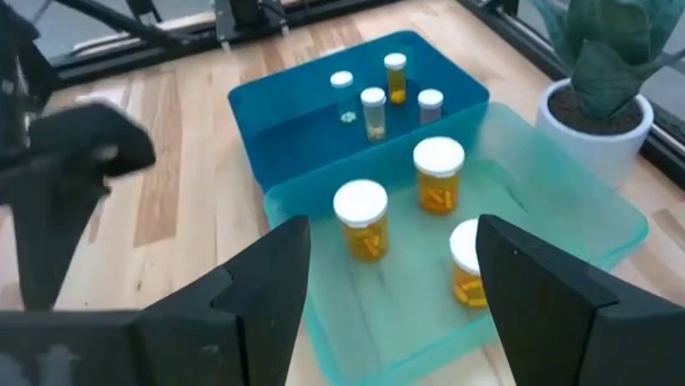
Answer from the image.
What gripper opening do I need for the white cap located at (361, 197)?
[A] 0.045 m [B] 0.021 m
[A] 0.045 m
Depth of the bottle located at (341, 78) from the viewer?
[A] 0.719 m [B] 0.485 m
[B] 0.485 m
Distance of the white cap located at (361, 197) relative to the bottle located at (341, 78)?
[A] 0.198 m [B] 0.030 m [C] 0.106 m [D] 0.057 m
[A] 0.198 m
